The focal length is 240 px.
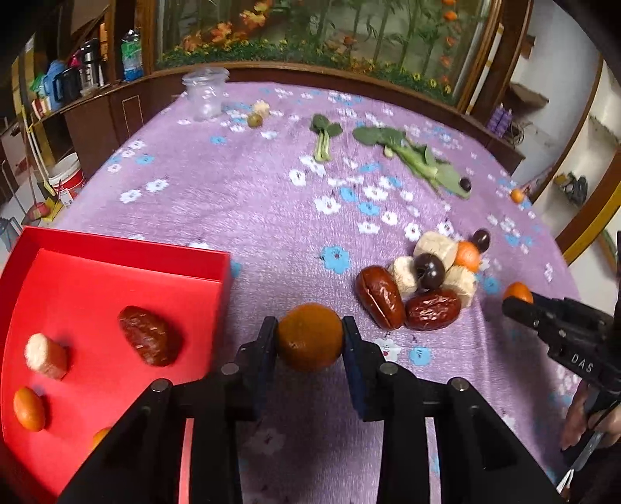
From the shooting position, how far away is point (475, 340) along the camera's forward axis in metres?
0.165

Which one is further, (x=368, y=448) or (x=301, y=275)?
(x=301, y=275)

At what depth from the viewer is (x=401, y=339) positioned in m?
0.159

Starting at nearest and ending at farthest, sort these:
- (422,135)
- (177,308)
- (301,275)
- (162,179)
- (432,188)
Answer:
(177,308) < (301,275) < (162,179) < (432,188) < (422,135)

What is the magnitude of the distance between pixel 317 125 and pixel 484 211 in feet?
0.977

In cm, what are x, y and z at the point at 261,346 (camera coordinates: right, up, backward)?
(-2.0, -3.5, -9.3)

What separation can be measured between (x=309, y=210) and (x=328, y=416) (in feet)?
0.567

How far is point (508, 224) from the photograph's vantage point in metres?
0.300

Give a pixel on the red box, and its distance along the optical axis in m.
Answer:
[117,252], 0.133 m

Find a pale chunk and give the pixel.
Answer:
(45,356)

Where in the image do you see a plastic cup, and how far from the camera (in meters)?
[205, 95], 0.288 meters

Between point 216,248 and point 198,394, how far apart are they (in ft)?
0.441

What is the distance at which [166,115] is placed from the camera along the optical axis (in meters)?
0.316

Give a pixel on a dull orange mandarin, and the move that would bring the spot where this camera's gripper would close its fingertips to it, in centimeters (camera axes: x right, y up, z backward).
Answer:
[309, 336], offset (0.0, 0.0, 2.6)

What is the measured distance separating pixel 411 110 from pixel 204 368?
1.449 metres

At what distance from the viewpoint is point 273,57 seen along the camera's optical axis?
2.818ft

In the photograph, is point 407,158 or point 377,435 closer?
point 377,435

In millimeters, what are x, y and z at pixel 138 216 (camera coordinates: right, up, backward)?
(-168, 44, -187)

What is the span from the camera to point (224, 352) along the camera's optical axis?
0.136 m

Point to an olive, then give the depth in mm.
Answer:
(255, 119), 304 mm

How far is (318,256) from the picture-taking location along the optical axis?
0.191 m

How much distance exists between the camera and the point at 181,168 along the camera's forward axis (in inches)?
9.24

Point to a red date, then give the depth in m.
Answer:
(150, 335), 0.106 m
